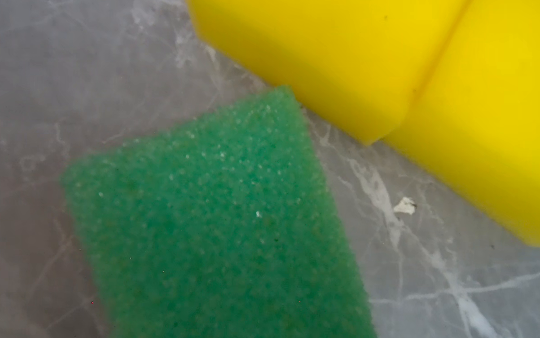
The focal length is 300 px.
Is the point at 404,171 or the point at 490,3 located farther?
the point at 404,171

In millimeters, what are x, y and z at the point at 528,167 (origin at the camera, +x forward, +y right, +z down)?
(80, 70, 0)

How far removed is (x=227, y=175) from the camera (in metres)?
0.08

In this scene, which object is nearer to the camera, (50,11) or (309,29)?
(309,29)

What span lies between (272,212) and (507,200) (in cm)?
7.4

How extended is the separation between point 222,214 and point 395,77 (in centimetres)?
5.9

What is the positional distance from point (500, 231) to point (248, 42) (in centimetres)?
10.7

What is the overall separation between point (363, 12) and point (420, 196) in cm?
6.0

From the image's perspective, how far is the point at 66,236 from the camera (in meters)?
0.10

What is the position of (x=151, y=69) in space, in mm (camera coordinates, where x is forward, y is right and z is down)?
(109, -41, -31)

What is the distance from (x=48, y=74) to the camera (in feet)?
0.35

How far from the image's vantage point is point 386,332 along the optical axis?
0.325ft

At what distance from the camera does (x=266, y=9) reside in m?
0.09

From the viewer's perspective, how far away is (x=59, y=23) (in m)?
0.11

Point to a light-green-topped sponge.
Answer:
(221, 260)

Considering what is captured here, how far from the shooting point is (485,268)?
10.4cm

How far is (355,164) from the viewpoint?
10.7cm
